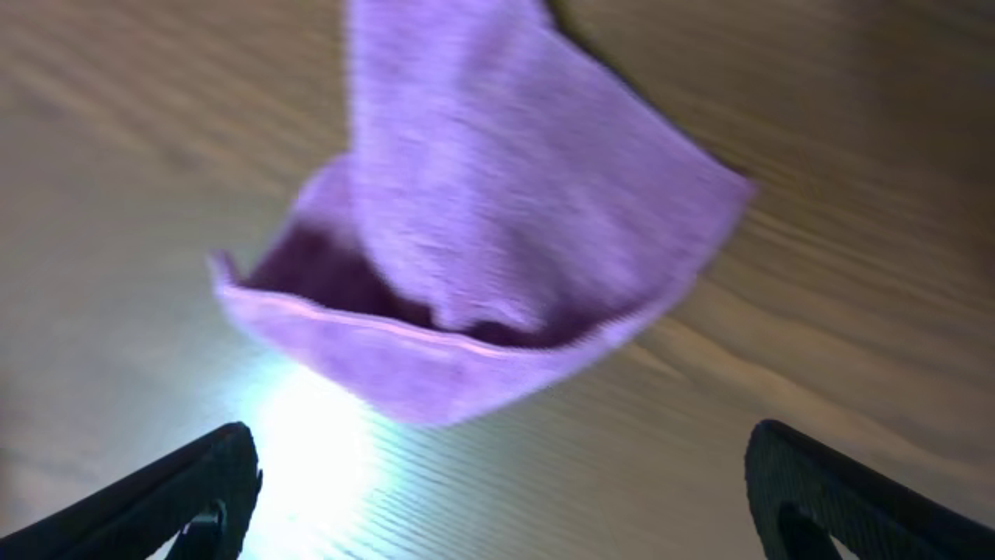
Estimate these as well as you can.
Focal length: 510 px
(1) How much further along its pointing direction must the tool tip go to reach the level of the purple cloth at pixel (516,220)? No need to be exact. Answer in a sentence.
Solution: The remaining forward travel before the fingers are even with the purple cloth at pixel (516,220) is 17 cm.
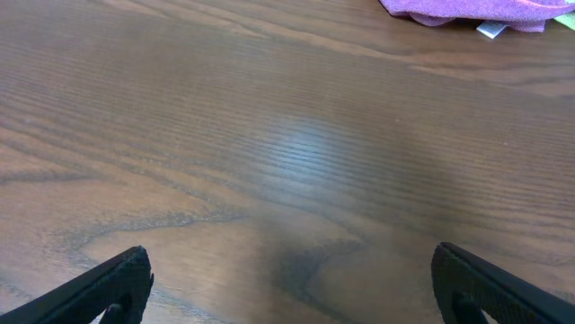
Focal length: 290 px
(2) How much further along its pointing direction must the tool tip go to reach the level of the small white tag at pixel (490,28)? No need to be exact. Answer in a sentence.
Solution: The remaining forward travel before the fingers are even with the small white tag at pixel (490,28) is 28 cm.
